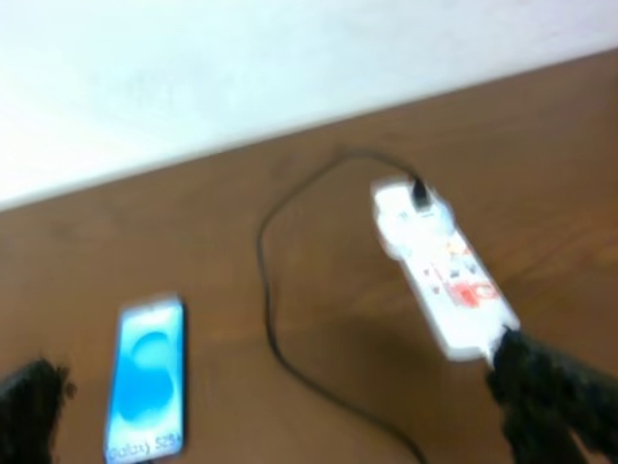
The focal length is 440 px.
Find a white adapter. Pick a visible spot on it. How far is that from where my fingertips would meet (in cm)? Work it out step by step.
Where the fingertips would meet: pixel (257, 380), depth: about 9.5 cm
White adapter: pixel (469, 315), depth: about 36.2 cm
Ahead = object depth - fingertip depth = 36.2 - 9.5 = 26.7 cm
Right of the fingertips: about 17.7 cm
Down from the fingertips: about 4.4 cm
Straight-line distance = sqrt(ahead^2 + right^2 + down^2) = sqrt(26.7^2 + 17.7^2 + 4.4^2) = 32.3 cm
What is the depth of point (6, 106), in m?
0.603
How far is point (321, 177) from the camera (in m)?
0.571
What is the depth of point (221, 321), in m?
0.447
